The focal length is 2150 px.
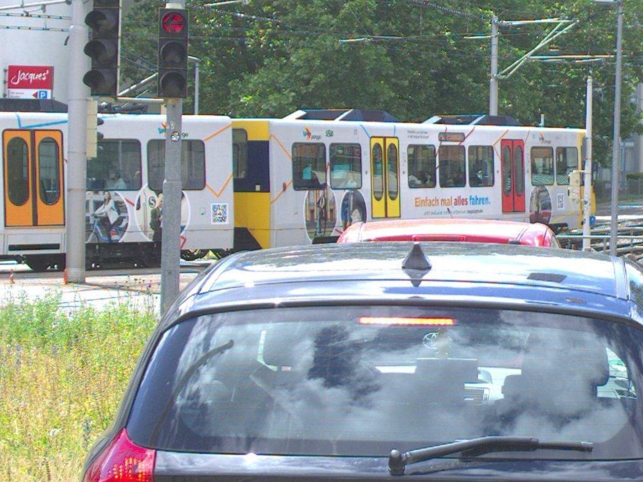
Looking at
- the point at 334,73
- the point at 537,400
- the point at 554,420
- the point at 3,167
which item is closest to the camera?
the point at 554,420

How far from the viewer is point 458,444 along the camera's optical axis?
4.83 metres

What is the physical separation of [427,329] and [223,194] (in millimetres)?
43884

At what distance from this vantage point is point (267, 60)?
78.5 m

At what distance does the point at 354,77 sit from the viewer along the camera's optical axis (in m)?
72.7

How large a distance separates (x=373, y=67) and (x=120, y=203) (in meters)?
25.9

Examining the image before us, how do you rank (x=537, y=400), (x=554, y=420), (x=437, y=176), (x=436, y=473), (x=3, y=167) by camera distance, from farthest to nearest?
(x=437, y=176)
(x=3, y=167)
(x=537, y=400)
(x=554, y=420)
(x=436, y=473)

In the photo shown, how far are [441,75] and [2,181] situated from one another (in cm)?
3267

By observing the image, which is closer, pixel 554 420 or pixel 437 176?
pixel 554 420

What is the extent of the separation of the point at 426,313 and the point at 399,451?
0.40 meters

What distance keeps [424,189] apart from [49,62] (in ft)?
67.7

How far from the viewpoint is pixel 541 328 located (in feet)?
15.2

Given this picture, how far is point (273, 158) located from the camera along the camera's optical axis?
1985 inches

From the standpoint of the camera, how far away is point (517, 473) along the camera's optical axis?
14.4 feet

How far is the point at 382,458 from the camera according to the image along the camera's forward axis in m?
4.47

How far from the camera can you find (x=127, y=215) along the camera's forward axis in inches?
1854

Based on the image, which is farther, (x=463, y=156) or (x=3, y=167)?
(x=463, y=156)

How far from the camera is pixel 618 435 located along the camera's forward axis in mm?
4819

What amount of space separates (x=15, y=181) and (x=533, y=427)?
41041 mm

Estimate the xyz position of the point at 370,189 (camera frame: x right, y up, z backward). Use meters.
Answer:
(1.23, 1.27, -52.90)

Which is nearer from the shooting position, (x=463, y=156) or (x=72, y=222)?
(x=72, y=222)

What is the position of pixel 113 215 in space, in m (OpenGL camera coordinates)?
(-4.51, 0.55, -46.88)

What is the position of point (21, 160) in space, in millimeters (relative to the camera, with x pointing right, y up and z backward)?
(-6312, 1678, -45532)
